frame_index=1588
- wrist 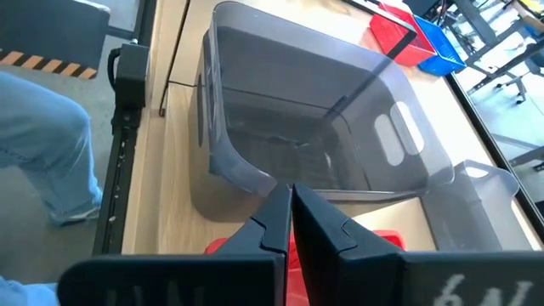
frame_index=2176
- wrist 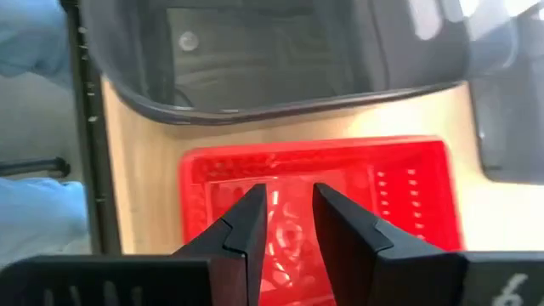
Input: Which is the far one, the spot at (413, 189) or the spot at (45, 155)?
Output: The spot at (45, 155)
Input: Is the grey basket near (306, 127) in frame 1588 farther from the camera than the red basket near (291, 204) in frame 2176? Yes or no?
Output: Yes
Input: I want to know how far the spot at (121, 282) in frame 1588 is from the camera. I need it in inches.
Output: ~1.3 inches
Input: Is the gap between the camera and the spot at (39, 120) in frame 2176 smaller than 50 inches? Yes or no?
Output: Yes
